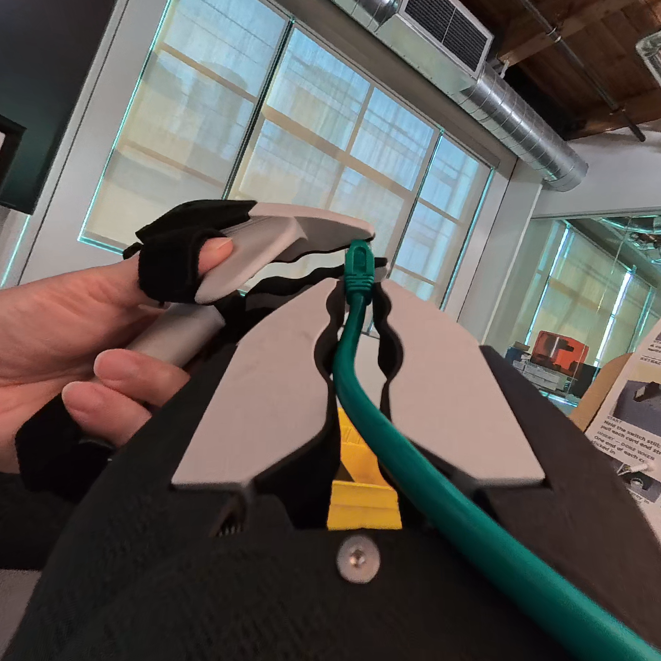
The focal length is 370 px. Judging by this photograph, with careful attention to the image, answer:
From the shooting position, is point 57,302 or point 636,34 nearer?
point 57,302

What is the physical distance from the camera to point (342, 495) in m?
0.37

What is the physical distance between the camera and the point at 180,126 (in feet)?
8.34

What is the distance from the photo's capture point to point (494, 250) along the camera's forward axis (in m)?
3.50

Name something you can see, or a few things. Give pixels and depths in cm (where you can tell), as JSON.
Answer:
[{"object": "green ethernet cord", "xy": [400, 448]}, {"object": "yellow bin", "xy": [362, 490], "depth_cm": 37.2}]

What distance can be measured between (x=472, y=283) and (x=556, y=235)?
1477 millimetres

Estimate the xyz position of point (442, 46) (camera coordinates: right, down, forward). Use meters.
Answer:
(0.704, -1.757, 2.080)

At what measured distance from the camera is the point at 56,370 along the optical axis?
0.16 meters

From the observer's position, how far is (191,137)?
2.58m

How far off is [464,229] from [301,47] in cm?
217.6

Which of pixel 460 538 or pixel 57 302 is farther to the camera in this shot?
pixel 57 302

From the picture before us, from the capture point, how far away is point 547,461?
0.214 feet

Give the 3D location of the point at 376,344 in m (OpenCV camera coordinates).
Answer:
(0.457, 0.118, 3.415)

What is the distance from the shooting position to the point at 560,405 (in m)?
3.89

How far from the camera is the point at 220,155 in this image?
2667mm

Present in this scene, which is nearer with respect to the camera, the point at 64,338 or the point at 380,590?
the point at 380,590

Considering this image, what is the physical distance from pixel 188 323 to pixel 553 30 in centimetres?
296.6

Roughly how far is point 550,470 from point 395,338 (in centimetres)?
4.6
